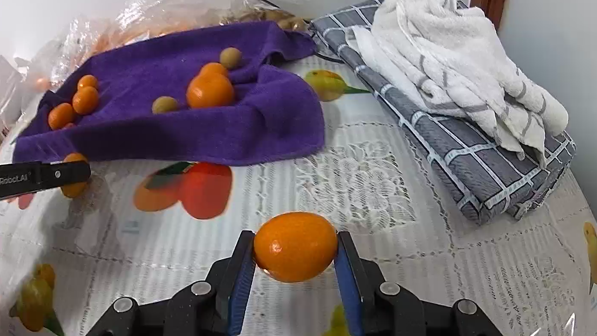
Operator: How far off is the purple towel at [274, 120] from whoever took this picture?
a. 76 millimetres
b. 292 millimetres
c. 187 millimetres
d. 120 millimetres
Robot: c. 187 millimetres
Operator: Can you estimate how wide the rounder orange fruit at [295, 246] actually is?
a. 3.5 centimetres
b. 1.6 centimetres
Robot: a. 3.5 centimetres
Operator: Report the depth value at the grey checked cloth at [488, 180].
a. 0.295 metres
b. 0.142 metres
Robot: b. 0.142 metres
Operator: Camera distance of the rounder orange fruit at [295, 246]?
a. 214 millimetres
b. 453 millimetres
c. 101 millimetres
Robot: c. 101 millimetres
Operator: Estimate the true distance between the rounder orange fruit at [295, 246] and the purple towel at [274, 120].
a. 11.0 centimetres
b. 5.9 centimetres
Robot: a. 11.0 centimetres
